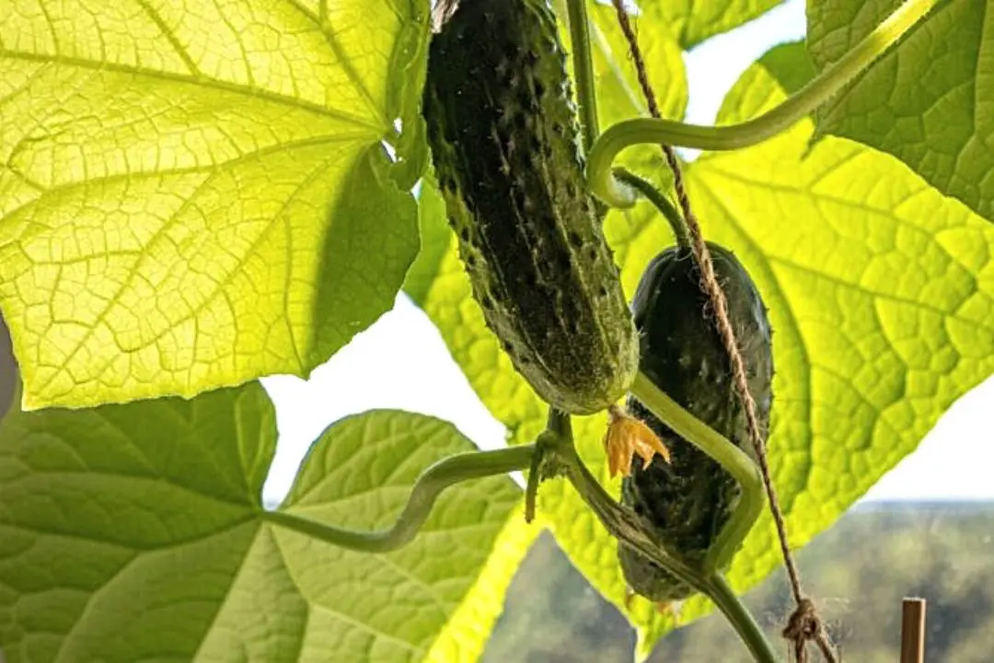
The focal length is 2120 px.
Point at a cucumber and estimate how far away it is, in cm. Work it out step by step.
Location: (705, 395)
Edge pixels: (669, 600), (710, 242)
Span in pixels = √((710 − 669)² + (600 − 242)²) = 360 px
Actual span ≈ 9.9 cm
Depth = focal length × actual span ÷ span in pixels = 2120 × 9.9 ÷ 360 = 58.3 cm
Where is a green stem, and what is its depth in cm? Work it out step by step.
Location: (414, 502)
Edge pixels: (271, 522), (534, 450)
Span in pixels = √((534 − 271)² + (522 − 450)²) = 273 px
Actual span ≈ 7.7 cm
Depth = focal length × actual span ÷ span in pixels = 2120 × 7.7 ÷ 273 = 59.8 cm
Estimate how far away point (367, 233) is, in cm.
60.2
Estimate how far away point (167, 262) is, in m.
0.581
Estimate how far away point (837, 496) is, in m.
0.673
